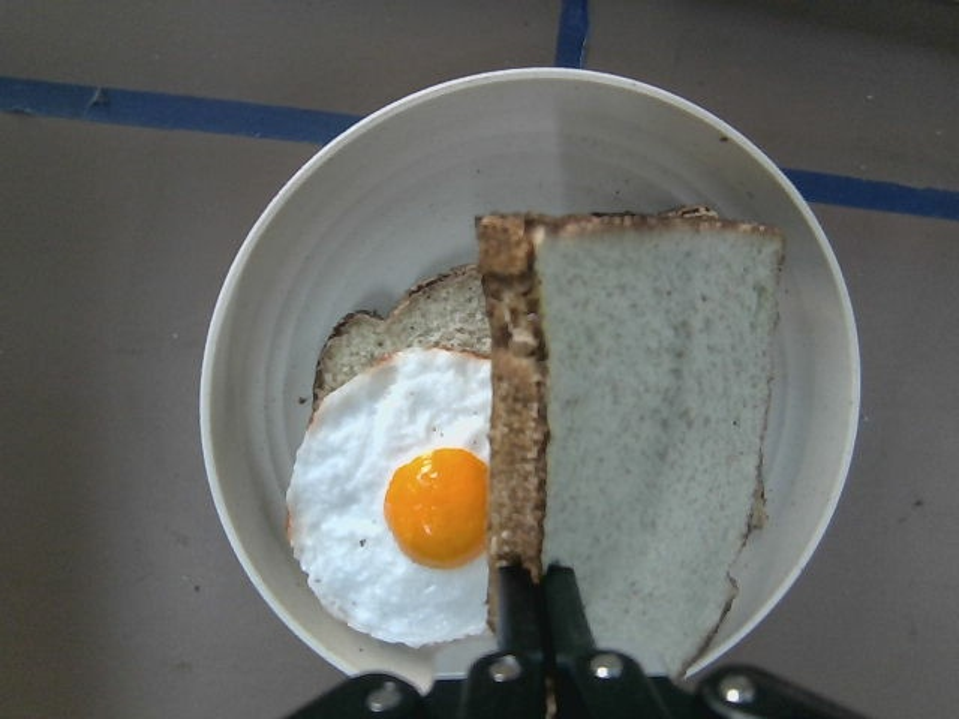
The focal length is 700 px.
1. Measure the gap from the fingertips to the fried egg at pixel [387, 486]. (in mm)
63 millimetres.
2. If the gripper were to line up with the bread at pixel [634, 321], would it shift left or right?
Right.
